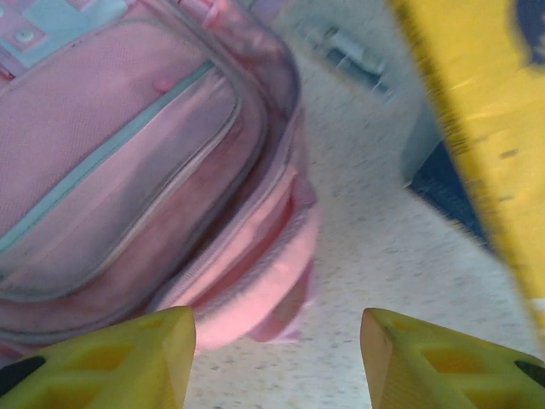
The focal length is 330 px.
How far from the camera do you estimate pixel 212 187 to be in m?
0.234

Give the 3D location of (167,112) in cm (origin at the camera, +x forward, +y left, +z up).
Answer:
(24.5, 7.8, 6.8)

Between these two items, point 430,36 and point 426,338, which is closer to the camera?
point 426,338

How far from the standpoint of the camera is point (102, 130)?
236mm

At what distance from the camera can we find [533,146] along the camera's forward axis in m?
0.118

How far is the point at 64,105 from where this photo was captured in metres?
0.242

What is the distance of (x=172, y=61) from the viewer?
0.264 meters

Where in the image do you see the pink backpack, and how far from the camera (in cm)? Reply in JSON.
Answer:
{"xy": [128, 153], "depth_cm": 23.0}

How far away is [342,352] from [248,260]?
11.7 cm

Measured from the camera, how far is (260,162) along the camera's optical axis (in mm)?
250

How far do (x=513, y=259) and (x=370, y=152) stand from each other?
0.214 metres

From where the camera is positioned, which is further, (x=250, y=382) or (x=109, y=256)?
(x=250, y=382)

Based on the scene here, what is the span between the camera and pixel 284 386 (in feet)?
0.802

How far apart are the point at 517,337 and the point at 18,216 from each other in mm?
393

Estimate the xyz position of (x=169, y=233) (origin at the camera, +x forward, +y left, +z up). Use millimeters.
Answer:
(211, 65, -18)

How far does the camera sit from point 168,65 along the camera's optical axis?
263 mm

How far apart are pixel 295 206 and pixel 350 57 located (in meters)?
0.202

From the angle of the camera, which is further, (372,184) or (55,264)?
(372,184)
